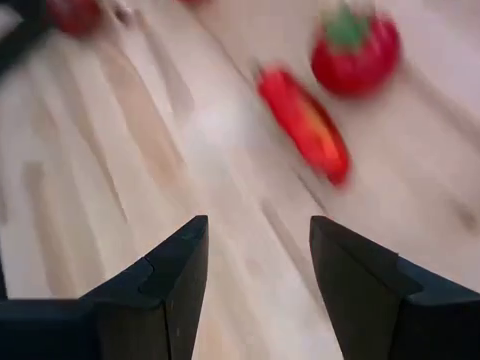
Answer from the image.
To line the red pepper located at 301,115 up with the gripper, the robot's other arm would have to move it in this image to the left.
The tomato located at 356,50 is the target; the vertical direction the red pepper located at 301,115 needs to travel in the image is up.
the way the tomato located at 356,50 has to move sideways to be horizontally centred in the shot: left.
